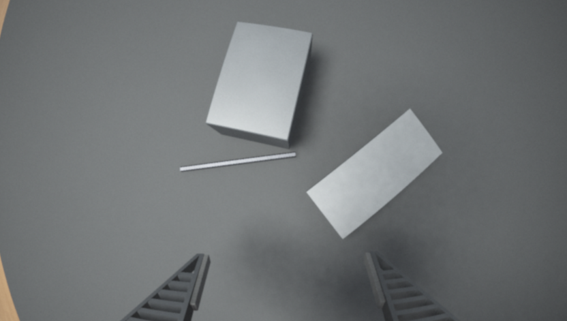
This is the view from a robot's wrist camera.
Question: Check if point (x=63, y=166) is closer to camera than the block at (x=374, y=174).
Answer: No.

Question: Guess how far point (x=53, y=221) is from the lens.
Answer: Somewhere near 19.0 cm.

Question: If I drew a straight line from the block at (x=374, y=174) to point (x=232, y=251), how long would it be?
Answer: approx 10.6 cm

Question: Checking: how far is point (x=268, y=226) from point (x=53, y=221)?
Answer: I get 20.1 cm.

